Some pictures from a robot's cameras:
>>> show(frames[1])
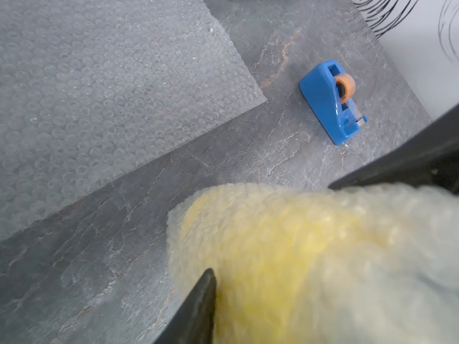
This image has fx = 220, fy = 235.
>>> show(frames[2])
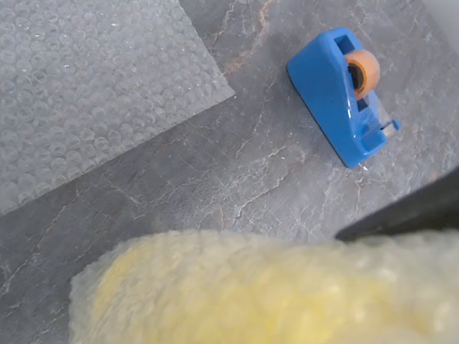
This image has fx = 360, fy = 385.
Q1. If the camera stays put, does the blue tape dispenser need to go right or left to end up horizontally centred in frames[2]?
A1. Left

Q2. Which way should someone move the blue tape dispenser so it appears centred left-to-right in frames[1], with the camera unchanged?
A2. Left

